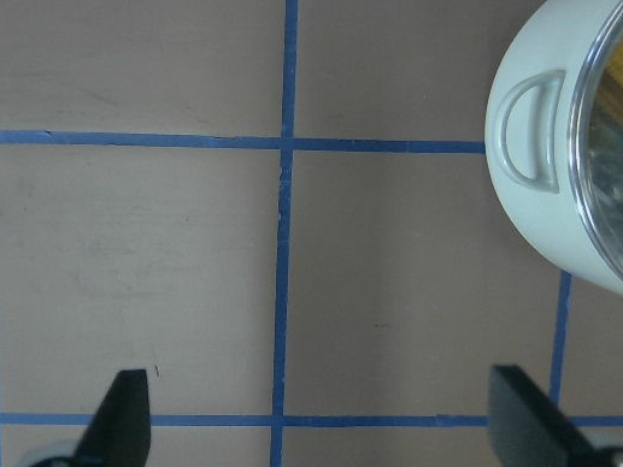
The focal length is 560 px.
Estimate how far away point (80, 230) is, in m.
0.452
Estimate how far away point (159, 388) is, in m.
0.470
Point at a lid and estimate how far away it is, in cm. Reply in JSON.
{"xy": [611, 135], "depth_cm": 41.6}
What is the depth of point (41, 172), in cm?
44.5
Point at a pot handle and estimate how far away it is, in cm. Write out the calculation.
Position in the image: (545, 181)
Edge pixels: (524, 185), (530, 78)
Size in the image = sqrt((530 - 524)**2 + (185 - 78)**2) = 107 px
True size ~ 6.4 cm
Depth = focal length * true size / size in the image = 560 * 6.4 / 107 = 33.5 cm
